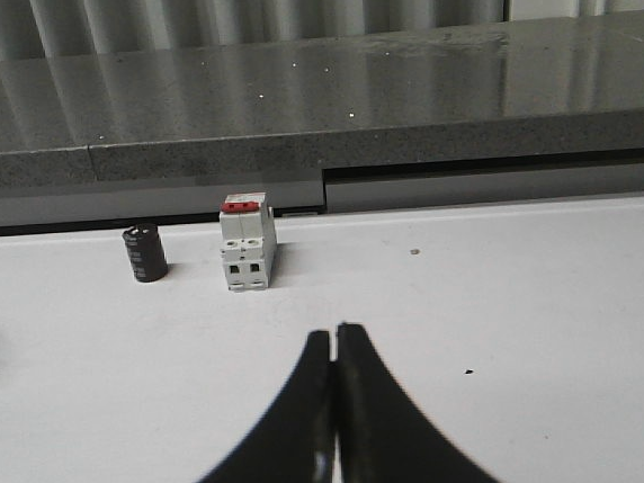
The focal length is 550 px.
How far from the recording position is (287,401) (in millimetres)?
85

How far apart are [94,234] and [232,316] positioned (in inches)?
9.59

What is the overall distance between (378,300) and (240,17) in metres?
0.778

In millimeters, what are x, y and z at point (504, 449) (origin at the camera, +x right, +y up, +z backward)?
(103, -117, -318)

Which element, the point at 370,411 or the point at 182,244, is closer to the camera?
the point at 370,411

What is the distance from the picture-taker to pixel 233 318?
0.452m

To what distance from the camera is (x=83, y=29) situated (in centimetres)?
108.1

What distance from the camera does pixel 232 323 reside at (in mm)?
446

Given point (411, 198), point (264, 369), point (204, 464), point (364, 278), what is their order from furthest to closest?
1. point (411, 198)
2. point (364, 278)
3. point (264, 369)
4. point (204, 464)

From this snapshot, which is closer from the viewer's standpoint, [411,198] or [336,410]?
[336,410]

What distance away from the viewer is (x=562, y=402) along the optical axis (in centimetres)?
34.4

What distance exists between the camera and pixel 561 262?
479 mm

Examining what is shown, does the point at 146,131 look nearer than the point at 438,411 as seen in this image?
No

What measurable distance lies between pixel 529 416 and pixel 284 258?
265 millimetres

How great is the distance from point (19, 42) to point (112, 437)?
100.8cm

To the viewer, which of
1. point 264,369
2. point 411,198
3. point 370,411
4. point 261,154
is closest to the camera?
point 370,411

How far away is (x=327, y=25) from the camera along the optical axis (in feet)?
3.437

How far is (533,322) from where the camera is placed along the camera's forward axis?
411 mm

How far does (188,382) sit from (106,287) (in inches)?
6.58

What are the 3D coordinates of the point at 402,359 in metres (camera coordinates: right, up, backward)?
(0.056, -0.082, -0.389)

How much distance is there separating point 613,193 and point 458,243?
0.195 m

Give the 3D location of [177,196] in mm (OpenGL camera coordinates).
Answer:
(-155, 49, -599)

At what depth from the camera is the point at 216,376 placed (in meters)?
0.394
